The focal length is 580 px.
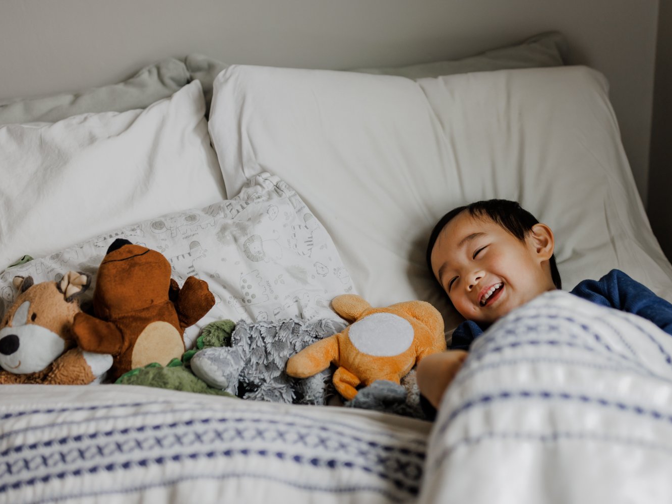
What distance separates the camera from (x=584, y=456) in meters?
0.49

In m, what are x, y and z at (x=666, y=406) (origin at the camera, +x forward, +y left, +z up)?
(0.53, -0.31, -0.14)

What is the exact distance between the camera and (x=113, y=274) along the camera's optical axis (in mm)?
878

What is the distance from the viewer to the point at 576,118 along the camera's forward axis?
1317 mm

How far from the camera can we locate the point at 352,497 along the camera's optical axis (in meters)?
0.57

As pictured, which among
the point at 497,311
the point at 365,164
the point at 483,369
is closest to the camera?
the point at 483,369

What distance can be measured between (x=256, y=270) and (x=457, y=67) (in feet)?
2.67

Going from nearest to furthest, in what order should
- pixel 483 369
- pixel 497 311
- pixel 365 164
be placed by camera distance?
pixel 483 369 → pixel 497 311 → pixel 365 164

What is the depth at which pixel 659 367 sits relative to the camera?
612 millimetres

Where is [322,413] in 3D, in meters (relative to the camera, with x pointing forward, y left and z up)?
(0.70, 0.02, -0.20)

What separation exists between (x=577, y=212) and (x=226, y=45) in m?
0.95

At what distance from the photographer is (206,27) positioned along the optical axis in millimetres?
1446

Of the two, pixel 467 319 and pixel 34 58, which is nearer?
pixel 467 319

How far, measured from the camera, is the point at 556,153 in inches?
50.5

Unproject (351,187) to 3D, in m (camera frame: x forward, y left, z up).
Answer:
(1.24, -0.03, 0.14)

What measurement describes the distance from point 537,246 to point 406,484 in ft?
2.28

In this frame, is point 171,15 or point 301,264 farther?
point 171,15

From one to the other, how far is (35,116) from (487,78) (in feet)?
3.45

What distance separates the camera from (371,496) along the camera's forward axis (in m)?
0.57

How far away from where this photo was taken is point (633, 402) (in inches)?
20.8

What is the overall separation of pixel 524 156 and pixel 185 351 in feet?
2.75

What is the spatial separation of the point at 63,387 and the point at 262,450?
339mm

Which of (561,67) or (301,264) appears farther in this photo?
(561,67)
